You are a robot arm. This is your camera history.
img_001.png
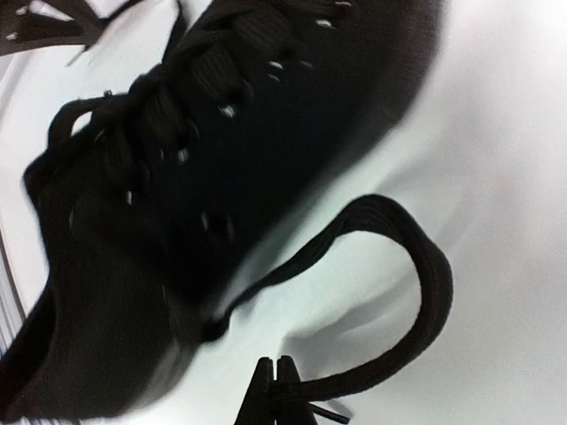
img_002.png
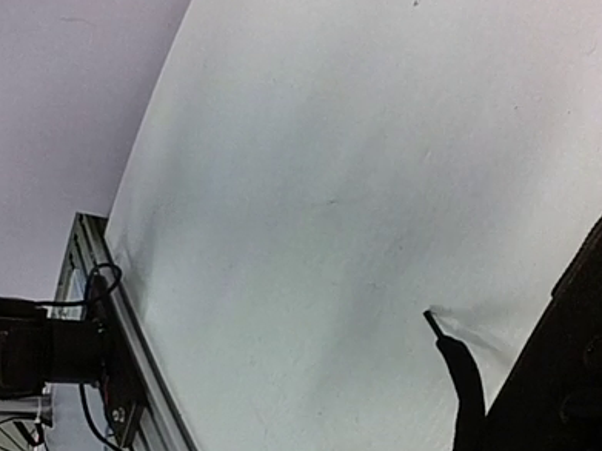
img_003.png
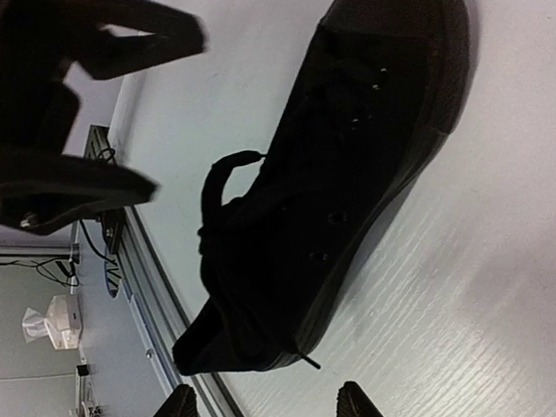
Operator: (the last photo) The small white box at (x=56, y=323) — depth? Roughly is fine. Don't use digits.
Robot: Sixty-eight centimetres.
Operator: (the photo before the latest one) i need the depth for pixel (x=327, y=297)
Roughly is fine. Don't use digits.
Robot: Twenty-eight centimetres.
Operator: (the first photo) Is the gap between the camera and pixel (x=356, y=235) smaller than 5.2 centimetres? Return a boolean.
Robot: False
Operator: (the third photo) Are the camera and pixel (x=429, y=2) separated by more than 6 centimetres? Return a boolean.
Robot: True
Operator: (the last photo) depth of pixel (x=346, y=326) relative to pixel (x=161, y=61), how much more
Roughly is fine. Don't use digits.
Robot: Five centimetres.
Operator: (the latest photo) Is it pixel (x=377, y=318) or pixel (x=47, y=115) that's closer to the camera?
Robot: Pixel (x=47, y=115).
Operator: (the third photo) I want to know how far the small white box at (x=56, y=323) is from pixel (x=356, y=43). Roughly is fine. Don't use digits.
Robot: Eighty-five centimetres.
